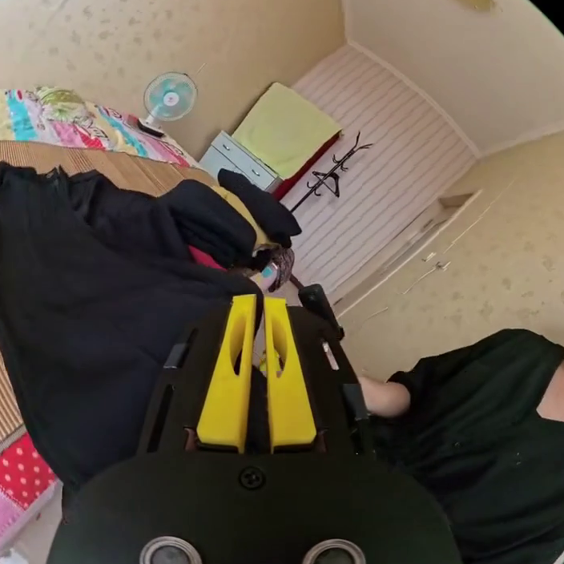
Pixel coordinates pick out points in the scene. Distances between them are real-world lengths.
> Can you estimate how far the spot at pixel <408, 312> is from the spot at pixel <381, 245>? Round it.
Around 5 feet.
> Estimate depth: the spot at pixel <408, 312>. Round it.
Around 4 feet.
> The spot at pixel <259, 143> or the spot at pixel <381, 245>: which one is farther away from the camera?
the spot at pixel <381, 245>
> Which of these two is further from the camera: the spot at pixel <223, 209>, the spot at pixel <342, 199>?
Farther: the spot at pixel <342, 199>
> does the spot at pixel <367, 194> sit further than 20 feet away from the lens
Nope.
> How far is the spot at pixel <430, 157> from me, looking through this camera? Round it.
Roughly 7 feet from the viewpoint.
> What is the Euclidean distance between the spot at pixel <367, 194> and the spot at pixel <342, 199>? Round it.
Looks like 1 foot.
